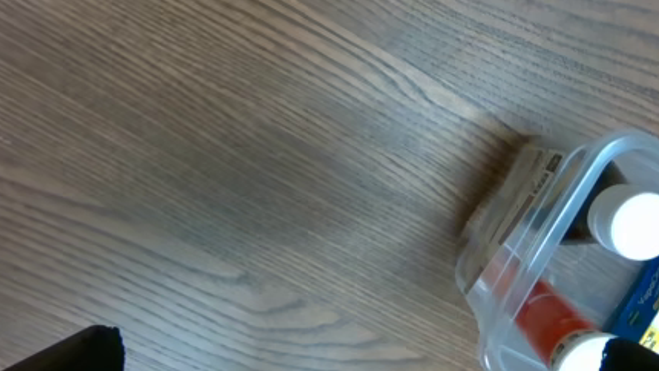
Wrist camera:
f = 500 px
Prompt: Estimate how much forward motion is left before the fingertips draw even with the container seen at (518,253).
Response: About 0.127 m along the axis.

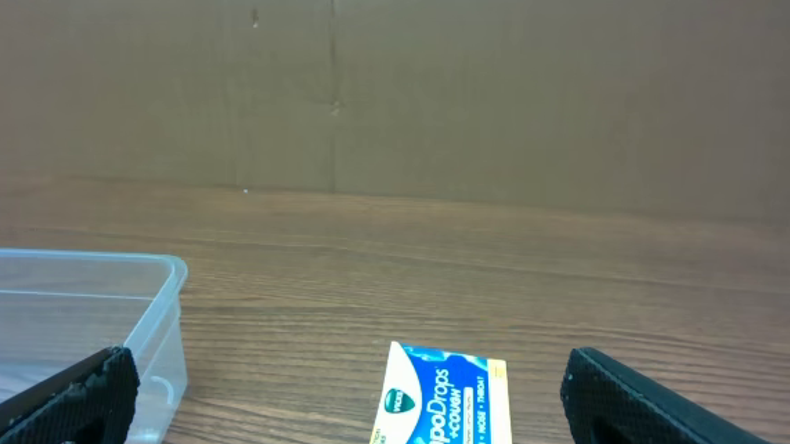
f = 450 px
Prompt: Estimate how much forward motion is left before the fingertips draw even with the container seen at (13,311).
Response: About 0.203 m along the axis.

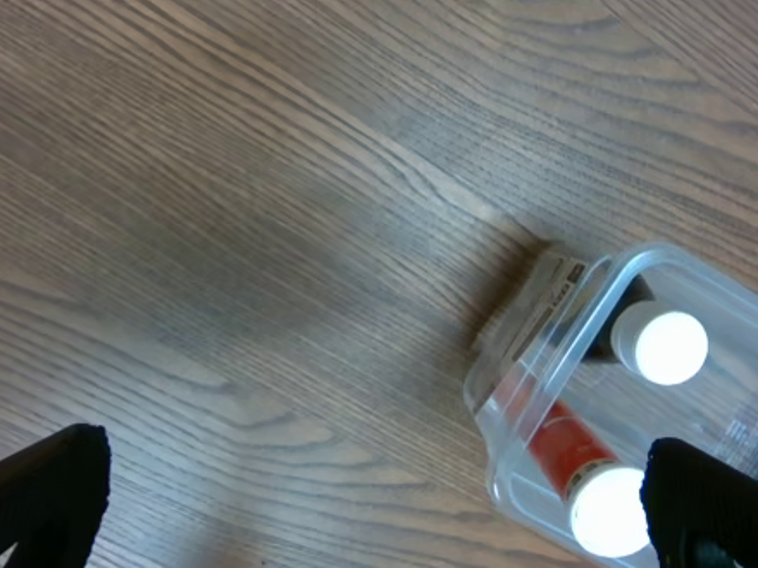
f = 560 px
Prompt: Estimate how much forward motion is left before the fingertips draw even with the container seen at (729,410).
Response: About 0.204 m along the axis.

